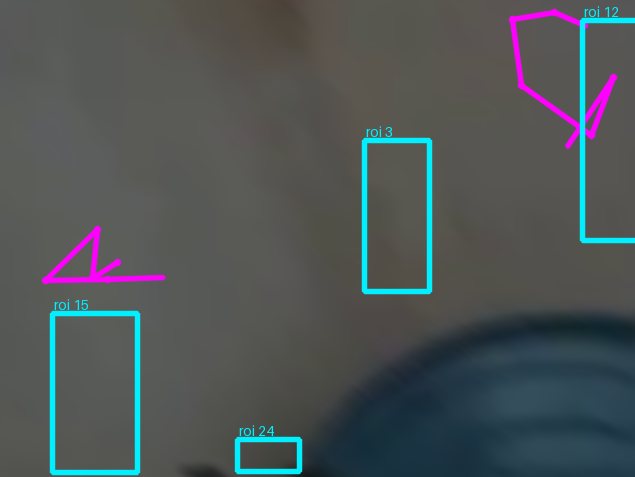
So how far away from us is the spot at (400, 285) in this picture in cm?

17.3

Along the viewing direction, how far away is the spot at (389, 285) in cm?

17.3

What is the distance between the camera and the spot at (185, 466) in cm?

16.8

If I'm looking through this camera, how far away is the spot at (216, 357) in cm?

17.1

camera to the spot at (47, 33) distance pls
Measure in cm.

18.4

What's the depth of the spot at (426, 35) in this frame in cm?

18.1

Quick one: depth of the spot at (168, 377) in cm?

17.1

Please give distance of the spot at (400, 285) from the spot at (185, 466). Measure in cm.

5.1

